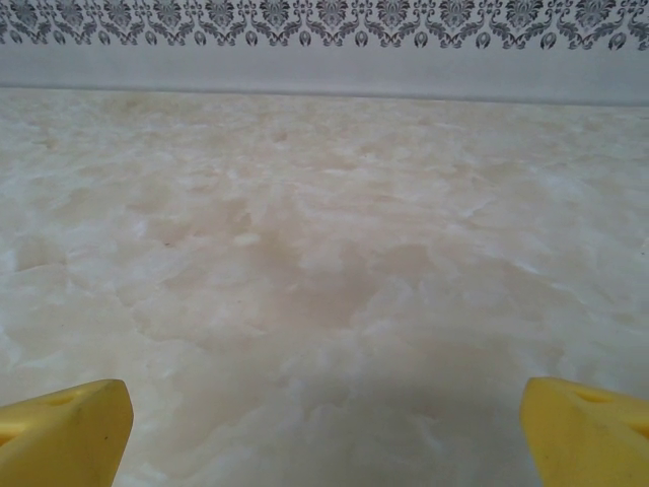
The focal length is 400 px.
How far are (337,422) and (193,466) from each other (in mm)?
65

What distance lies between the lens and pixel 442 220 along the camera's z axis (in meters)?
0.27

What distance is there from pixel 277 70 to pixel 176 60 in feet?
0.40

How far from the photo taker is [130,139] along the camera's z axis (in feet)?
1.25

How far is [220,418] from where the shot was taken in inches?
7.31

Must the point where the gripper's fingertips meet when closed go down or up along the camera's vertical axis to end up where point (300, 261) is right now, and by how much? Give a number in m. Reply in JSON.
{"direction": "up", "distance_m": 0.027}

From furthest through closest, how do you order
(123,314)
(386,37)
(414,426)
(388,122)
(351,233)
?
(386,37), (388,122), (351,233), (123,314), (414,426)

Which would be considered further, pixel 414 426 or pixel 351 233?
pixel 351 233

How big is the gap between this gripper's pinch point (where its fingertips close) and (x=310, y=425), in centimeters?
10.0

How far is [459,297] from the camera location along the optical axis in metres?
0.23

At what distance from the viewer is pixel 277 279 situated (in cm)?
24.5

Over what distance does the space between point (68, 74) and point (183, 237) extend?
15.09 inches

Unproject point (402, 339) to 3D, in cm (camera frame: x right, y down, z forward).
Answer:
(4.1, 4.8, 21.1)

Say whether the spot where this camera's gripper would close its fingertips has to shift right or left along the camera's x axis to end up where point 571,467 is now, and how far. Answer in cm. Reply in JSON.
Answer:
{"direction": "right", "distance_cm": 4.7}

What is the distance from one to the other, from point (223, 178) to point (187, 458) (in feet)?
0.70

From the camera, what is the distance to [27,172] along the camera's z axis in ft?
1.13

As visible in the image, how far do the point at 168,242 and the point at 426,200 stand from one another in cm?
18.5

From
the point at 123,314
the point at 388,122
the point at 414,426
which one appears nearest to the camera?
the point at 414,426

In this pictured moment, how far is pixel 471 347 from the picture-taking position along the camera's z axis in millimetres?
205

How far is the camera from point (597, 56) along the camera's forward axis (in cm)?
38.9

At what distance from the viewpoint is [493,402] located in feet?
0.61

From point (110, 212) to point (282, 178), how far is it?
13.3 cm

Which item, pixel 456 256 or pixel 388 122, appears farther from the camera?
pixel 388 122

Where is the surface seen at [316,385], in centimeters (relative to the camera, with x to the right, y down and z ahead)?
(-0.4, 6.7, 19.6)

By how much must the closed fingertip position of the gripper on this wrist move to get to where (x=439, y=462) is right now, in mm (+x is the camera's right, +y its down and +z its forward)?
(48, 56, 75)

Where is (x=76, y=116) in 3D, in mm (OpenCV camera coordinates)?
(-266, -141, 423)

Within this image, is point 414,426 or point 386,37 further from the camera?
point 386,37
